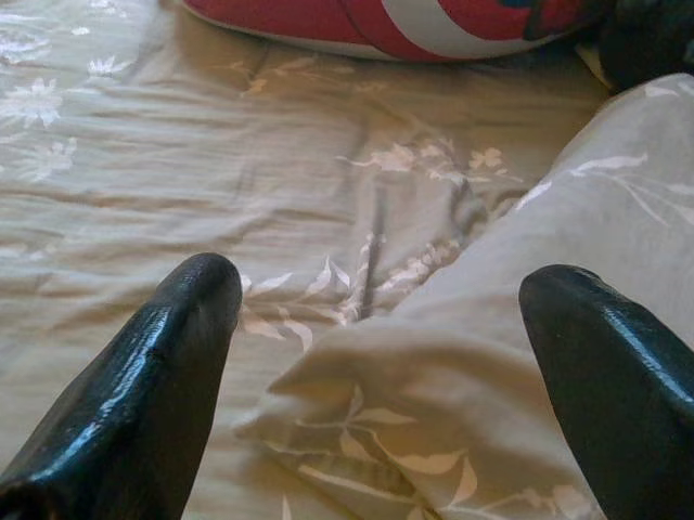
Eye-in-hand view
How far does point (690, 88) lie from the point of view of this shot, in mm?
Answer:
Roughly 487 mm.
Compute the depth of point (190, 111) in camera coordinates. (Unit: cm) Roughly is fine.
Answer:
It's about 53 cm away.
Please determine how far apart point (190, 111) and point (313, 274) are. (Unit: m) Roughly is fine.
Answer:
Just about 0.28 m.
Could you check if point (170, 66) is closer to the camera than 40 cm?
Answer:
Nope.
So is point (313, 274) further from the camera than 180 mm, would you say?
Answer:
Yep.
